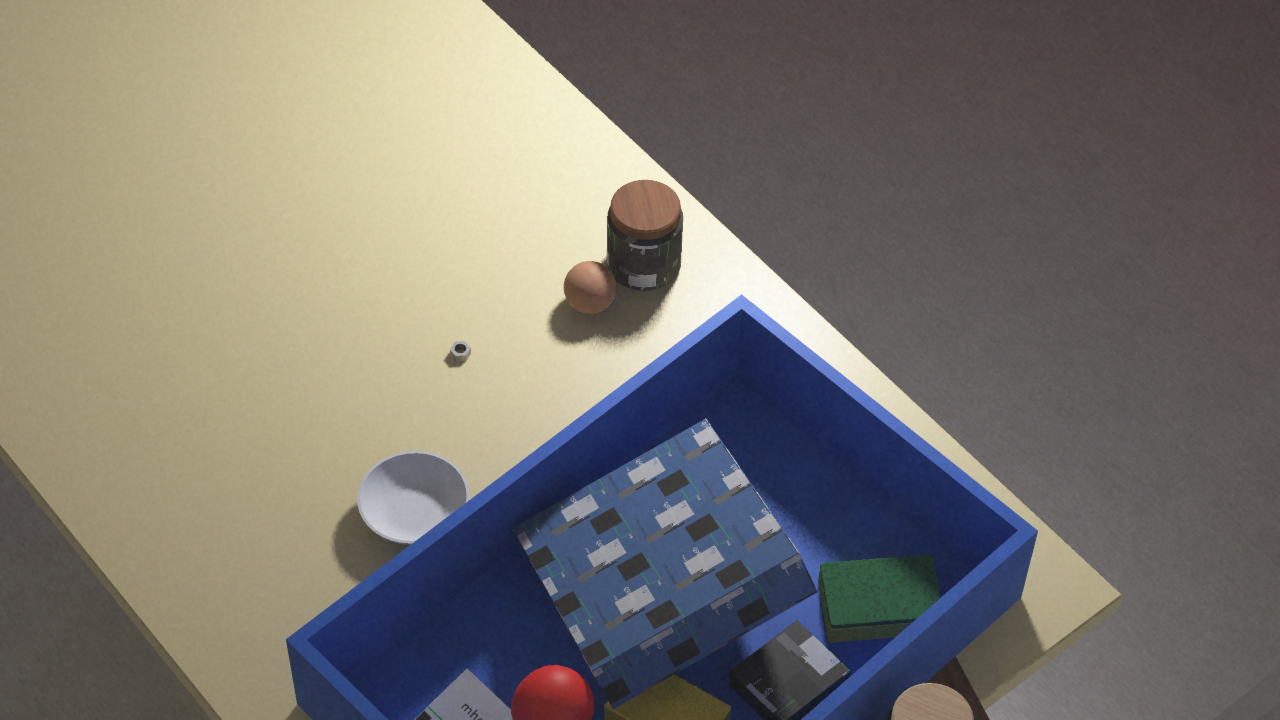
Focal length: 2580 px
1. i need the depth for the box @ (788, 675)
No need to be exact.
247 centimeters
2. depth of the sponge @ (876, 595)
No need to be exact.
252 centimeters
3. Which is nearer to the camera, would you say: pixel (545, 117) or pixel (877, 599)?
pixel (877, 599)
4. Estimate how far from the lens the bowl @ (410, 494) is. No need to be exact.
262 centimeters
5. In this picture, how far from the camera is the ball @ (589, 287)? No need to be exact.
273 centimeters
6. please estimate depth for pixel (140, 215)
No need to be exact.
285 centimeters
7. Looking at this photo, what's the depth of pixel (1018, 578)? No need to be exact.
252 centimeters
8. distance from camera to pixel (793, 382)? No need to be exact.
264 centimeters
